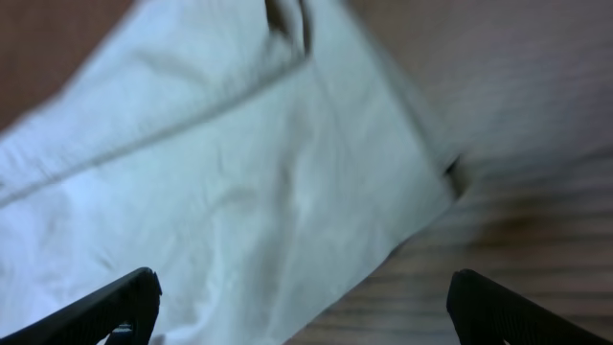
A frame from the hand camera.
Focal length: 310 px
Q1. So how far is the spot at (x=163, y=230) from the spot at (x=254, y=300), in centimeters? Reply in plain English.
A1. The segment joining the spot at (x=163, y=230) and the spot at (x=254, y=300) has a length of 10.2 centimetres.

Q2. Which of these is closer to the viewer: the spot at (x=174, y=242) or the spot at (x=254, y=300)? Reply in plain English.
A2. Between the spot at (x=254, y=300) and the spot at (x=174, y=242), the nearer to the camera turns out to be the spot at (x=254, y=300).

Q3. When you look at this photo, can you tell me which of the two, the spot at (x=539, y=228) or the spot at (x=162, y=187), is positioned farther away from the camera that took it? Reply in plain English.
A3. Of the spot at (x=539, y=228) and the spot at (x=162, y=187), the camera is farther from the spot at (x=162, y=187).

Q4. Quick one: depth of the spot at (x=163, y=230), in centimeters? Reply in plain English.
A4. The spot at (x=163, y=230) sits 25.5 centimetres from the camera.

Q5. How far from the camera would you say the spot at (x=339, y=142) is, in centimeters? Reply in plain English.
A5. Along the camera's viewing axis, the spot at (x=339, y=142) is 18.7 centimetres out.

